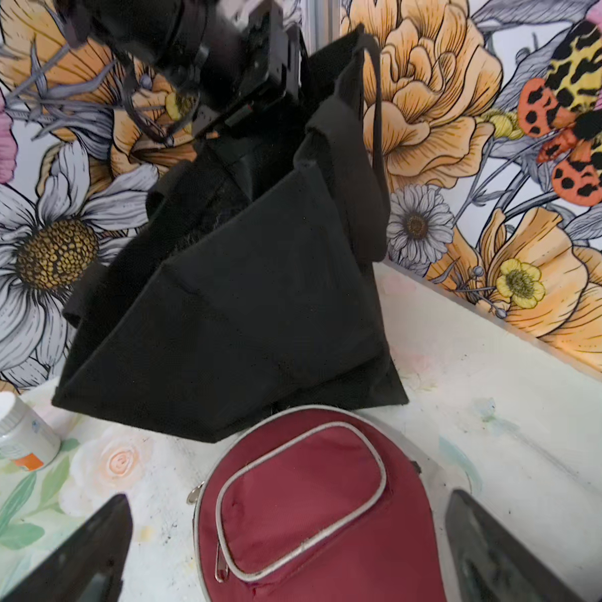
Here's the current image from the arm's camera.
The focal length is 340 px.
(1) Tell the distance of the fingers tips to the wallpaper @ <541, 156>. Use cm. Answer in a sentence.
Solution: The Euclidean distance from the gripper fingertips to the wallpaper @ <541, 156> is 44.9 cm.
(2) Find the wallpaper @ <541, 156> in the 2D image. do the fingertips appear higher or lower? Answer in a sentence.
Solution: The fingertips are lower in the 2D image.
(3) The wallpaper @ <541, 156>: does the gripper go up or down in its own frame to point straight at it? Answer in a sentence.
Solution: In the gripper frame, pointing straight at the wallpaper @ <541, 156> requires the gripper to move up.
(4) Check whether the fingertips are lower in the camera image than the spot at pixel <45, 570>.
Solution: No.
